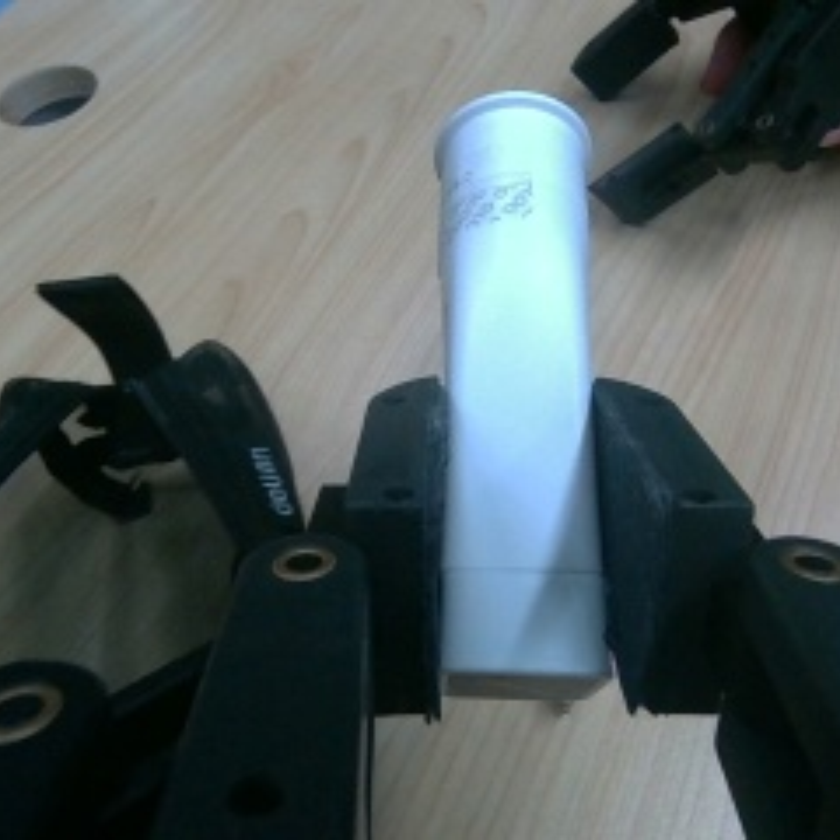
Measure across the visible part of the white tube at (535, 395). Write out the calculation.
Actual size ≈ 2.0 cm
Endpoints: (447, 399), (590, 393)
Apparent size = √((590 - 447)² + (399 - 393)²) = 143 px
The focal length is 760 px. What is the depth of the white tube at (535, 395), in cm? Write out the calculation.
Distance from the camera = focal length · actual size / apparent size = 760 · 2.0 / 143 = 10.6 cm
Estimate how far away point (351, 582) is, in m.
0.071
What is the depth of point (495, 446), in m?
0.100
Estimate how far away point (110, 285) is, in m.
0.175
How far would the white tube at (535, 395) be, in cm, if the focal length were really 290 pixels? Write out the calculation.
Distance from the camera = focal length · actual size / apparent size = 290 · 2.0 / 143 = 4.1 cm
